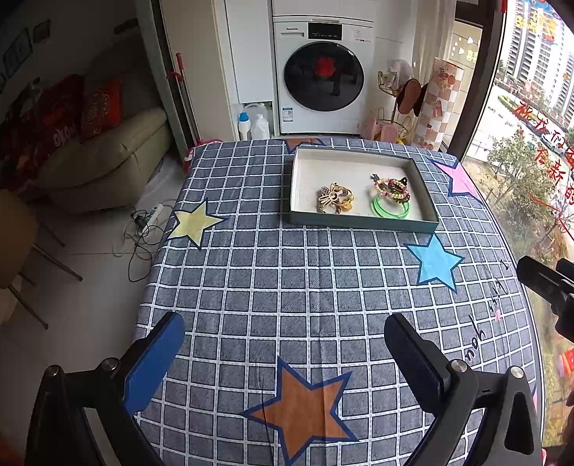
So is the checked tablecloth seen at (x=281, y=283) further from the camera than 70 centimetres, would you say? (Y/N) N
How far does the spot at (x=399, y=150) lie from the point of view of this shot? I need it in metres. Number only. 0.585
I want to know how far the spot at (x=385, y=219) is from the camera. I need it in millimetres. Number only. 399
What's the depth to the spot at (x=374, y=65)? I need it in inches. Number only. 44.9
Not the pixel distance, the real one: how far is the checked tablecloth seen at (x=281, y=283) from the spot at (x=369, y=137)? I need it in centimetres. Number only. 143.8
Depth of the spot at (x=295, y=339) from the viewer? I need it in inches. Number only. 12.3
